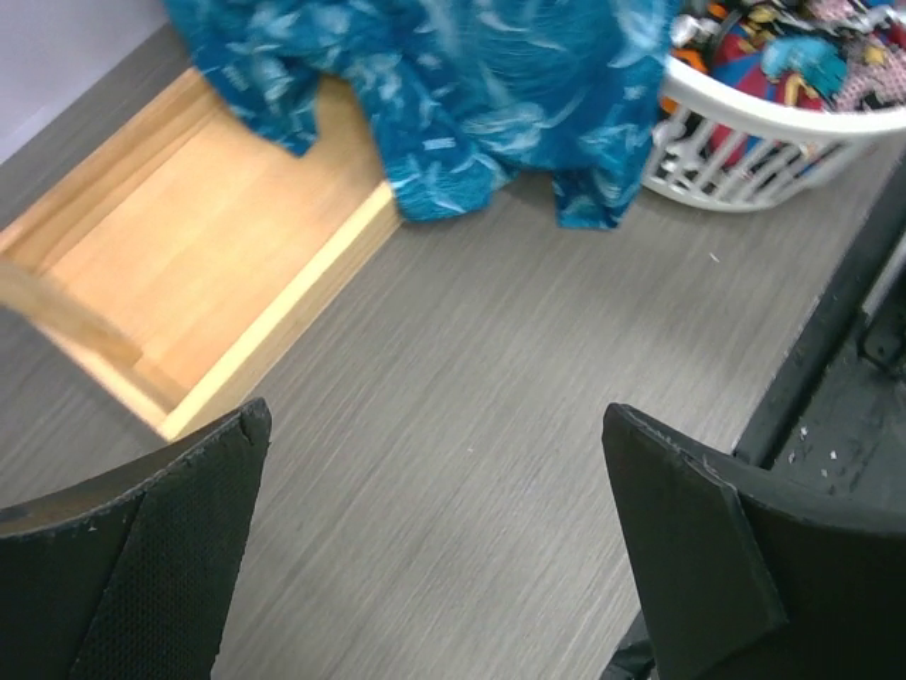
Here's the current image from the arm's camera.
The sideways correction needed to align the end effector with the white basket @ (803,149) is 27 centimeters to the right.
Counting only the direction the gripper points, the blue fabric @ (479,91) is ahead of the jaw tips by 35 centimeters.
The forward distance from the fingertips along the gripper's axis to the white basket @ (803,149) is 30 centimeters.
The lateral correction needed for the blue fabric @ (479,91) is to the right.
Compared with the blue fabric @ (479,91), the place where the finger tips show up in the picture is lower.
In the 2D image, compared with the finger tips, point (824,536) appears lower.
